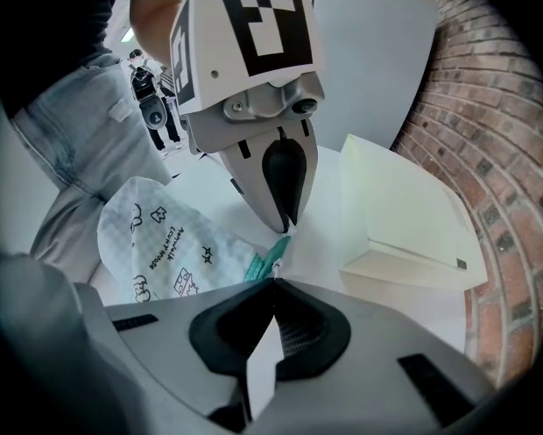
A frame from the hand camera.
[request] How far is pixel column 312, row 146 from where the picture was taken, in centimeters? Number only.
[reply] 11.5
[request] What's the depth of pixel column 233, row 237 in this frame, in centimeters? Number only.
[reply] 13.8
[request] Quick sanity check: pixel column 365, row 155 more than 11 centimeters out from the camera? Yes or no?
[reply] Yes.
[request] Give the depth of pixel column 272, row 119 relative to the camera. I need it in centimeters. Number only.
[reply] 8.5
